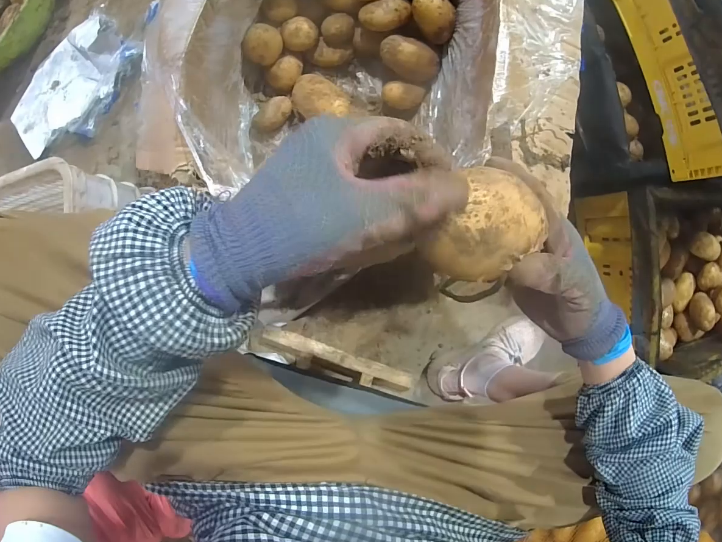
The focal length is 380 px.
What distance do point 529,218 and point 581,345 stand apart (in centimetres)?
12.8

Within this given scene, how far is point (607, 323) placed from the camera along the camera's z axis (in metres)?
0.243

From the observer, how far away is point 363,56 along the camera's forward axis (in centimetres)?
59.6

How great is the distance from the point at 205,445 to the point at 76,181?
13.14 inches

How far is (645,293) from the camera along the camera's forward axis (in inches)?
19.21

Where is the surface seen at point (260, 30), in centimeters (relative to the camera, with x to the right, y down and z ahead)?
(-16.5, -38.1, 49.4)

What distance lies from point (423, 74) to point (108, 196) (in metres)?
0.525

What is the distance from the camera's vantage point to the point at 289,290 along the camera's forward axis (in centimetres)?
65.2

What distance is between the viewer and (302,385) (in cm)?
48.1

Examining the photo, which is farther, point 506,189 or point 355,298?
point 355,298

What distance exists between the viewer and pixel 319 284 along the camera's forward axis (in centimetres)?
65.1

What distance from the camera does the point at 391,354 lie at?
67.8 cm

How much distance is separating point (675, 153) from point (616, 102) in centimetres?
13.3

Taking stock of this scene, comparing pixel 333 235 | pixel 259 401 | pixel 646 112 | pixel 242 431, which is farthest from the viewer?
pixel 646 112

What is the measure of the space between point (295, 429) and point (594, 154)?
0.575 m

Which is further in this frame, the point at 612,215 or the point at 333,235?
the point at 612,215

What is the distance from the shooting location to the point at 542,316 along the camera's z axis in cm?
27.6

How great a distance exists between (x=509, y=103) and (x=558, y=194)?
0.126m

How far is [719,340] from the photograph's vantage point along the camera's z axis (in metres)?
0.649

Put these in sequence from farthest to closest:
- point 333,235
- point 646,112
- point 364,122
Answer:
point 646,112 → point 364,122 → point 333,235

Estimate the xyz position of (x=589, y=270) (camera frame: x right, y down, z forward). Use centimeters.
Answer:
(15.8, 0.0, 22.6)

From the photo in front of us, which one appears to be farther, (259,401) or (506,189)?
(259,401)

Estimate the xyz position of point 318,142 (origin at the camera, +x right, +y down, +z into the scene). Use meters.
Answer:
(-0.020, -0.060, 0.168)
